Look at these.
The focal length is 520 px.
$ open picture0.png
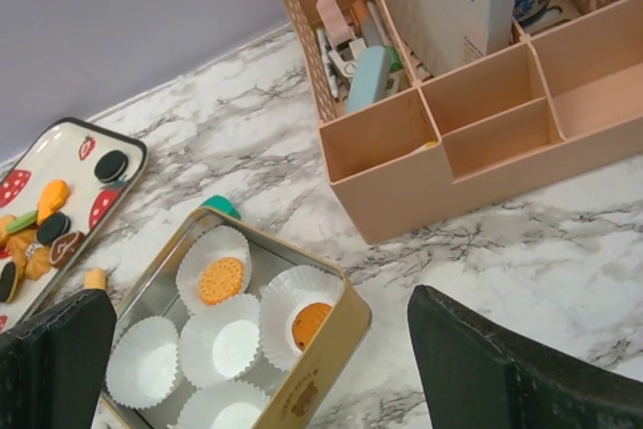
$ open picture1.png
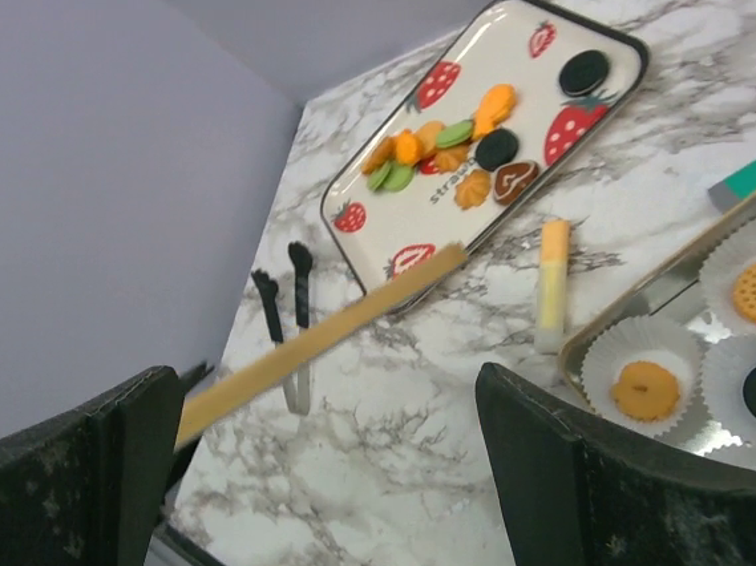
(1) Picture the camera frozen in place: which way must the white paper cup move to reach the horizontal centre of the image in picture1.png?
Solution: Left.
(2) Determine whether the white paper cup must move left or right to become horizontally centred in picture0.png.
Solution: Right.
